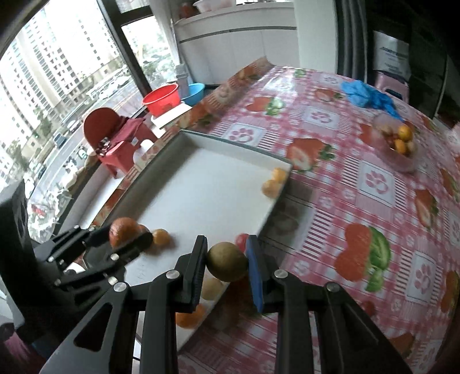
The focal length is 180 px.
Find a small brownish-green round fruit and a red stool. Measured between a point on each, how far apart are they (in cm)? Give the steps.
Small brownish-green round fruit: pixel (226, 261), depth ≈ 10.3 cm
Red stool: pixel (103, 122), depth ≈ 97.0 cm
Gap in the image plane ≈ 105.7 cm
Depth gap = 97.0 - 10.3 = 86.7 cm
Total distance = sqrt(gap in the image plane^2 + depth gap^2) = sqrt(105.7^2 + 86.7^2) = 136.7 cm
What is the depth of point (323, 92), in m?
0.36
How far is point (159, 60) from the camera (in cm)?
146.9
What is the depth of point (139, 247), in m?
0.15
